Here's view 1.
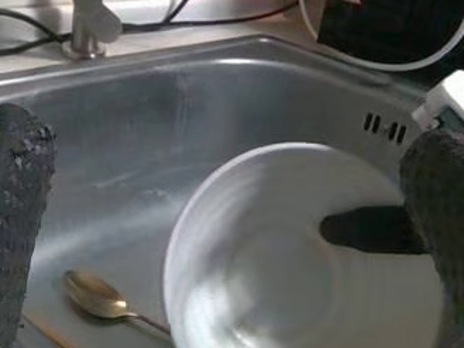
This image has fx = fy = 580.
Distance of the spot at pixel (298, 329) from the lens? 35.4 cm
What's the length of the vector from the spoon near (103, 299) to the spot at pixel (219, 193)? 20.4 cm
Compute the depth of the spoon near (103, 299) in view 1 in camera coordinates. 48.7 cm
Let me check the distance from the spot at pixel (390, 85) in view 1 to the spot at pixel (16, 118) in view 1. 59.0 cm
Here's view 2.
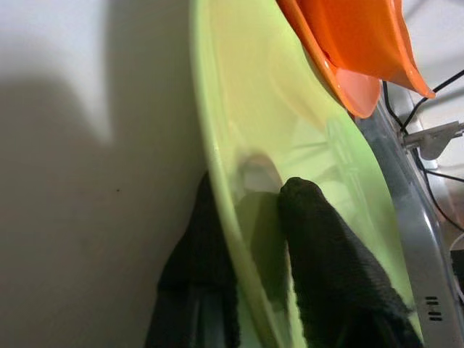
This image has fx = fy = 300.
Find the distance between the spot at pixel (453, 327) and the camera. 53.5 cm
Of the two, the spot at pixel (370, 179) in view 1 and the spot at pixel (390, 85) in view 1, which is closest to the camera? the spot at pixel (370, 179) in view 1
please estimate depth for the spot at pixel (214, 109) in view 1 62.6 cm
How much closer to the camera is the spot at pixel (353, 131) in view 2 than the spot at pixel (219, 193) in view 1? 11.3 cm
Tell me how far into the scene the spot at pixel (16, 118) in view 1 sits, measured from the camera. 8.9 cm
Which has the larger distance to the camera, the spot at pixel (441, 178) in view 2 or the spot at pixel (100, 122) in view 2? the spot at pixel (441, 178) in view 2
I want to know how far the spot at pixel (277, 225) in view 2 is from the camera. 8.7 cm
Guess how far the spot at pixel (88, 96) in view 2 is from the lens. 7.8 cm
